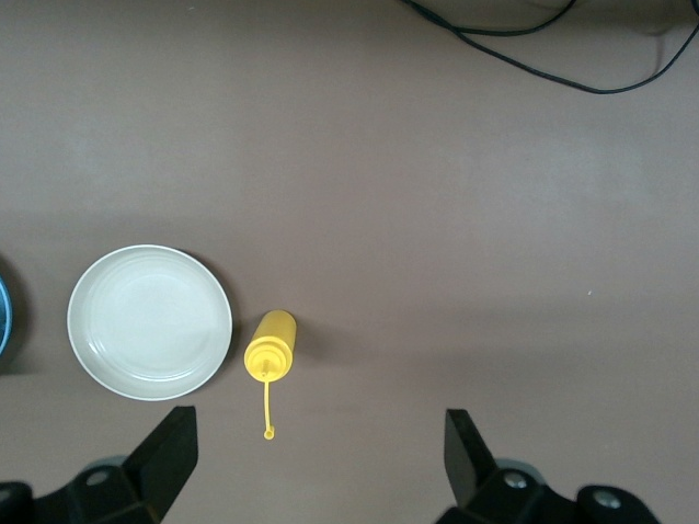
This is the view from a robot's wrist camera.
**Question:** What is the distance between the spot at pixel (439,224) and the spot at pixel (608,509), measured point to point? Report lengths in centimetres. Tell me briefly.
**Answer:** Around 48.9 centimetres.

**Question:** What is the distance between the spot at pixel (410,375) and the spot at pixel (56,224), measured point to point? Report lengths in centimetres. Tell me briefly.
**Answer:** Around 49.8 centimetres.

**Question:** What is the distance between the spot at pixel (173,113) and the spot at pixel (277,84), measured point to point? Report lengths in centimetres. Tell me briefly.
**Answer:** Around 13.4 centimetres.

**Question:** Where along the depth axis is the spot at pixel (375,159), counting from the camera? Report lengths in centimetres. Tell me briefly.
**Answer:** Its depth is about 54.9 centimetres.

